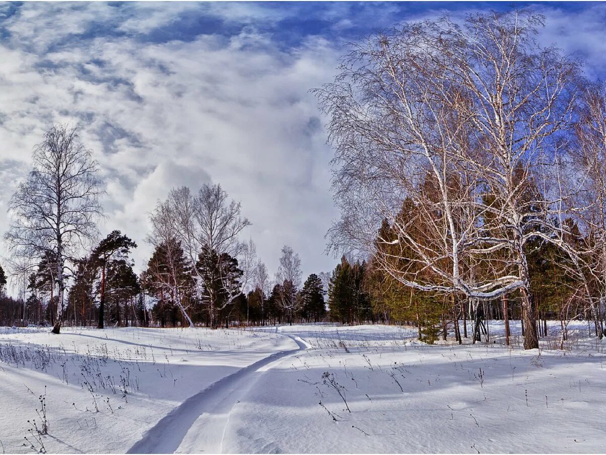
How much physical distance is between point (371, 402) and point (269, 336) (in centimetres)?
1910

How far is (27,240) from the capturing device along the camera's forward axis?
61.9 ft

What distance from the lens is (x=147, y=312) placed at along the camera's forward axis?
67.3m

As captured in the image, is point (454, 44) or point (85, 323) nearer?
point (454, 44)

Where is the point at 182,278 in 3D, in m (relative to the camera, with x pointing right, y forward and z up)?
(-12.03, 37.65, -5.07)

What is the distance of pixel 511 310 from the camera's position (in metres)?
42.9

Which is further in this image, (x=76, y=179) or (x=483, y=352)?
(x=76, y=179)

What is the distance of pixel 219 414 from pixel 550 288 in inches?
883

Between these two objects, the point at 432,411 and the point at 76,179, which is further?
the point at 76,179

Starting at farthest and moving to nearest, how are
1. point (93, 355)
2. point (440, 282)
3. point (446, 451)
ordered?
point (440, 282)
point (93, 355)
point (446, 451)

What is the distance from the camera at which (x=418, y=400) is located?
19.8 feet

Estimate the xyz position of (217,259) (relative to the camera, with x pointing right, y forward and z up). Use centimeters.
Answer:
(-663, 2941, -246)

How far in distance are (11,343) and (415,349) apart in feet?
53.7

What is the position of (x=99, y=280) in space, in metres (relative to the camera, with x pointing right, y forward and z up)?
(-19.60, 36.29, -5.14)

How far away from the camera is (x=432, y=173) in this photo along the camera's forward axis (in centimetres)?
1125

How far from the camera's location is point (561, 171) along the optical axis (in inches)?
463

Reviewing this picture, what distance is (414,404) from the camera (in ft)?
19.0

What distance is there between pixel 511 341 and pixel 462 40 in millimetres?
15154

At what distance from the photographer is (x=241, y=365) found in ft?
36.1

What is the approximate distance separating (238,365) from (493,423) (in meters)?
7.66

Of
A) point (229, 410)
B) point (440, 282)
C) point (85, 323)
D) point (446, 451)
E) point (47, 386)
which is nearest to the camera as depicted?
point (446, 451)

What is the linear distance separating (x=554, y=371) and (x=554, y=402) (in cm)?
272

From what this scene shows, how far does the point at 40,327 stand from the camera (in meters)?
33.7
